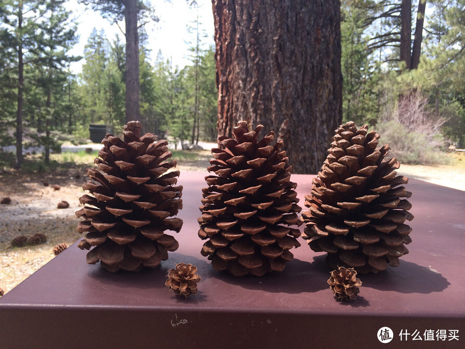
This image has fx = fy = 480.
Check whether the large pine cone at pixel column 249, row 205 measures more than 2 inches from side to side. Answer yes or no. yes
From this vantage point, how far off is the large pine cone at pixel column 249, row 205, in inches? 22.2
If you measured the large pine cone at pixel column 249, row 205 with a tape, what would you get along its longest side, in inches? 6.9
